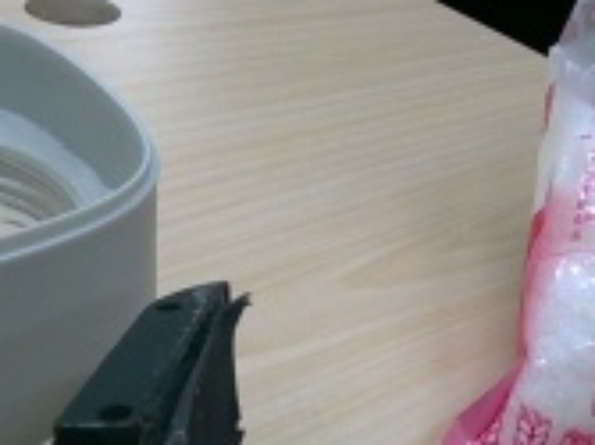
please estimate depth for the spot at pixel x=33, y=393 Its depth is about 107 millimetres.
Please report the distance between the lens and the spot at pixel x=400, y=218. Roughly 311 millimetres from the viewpoint.
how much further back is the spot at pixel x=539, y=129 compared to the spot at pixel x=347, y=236 It's 114 millimetres deeper.
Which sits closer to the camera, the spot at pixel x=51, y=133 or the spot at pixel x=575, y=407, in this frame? The closer one is the spot at pixel x=51, y=133.
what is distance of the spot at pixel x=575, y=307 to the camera The depth is 210 millimetres.
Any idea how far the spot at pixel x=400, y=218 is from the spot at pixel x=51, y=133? Best guess: 188 millimetres.
